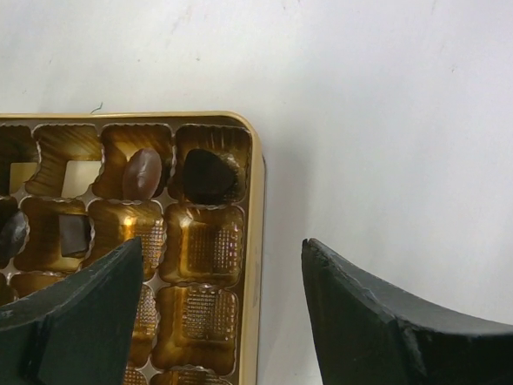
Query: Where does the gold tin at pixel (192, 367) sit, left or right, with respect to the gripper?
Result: Left.
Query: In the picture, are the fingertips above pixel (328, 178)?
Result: No.
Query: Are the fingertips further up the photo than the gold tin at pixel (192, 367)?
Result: Yes.
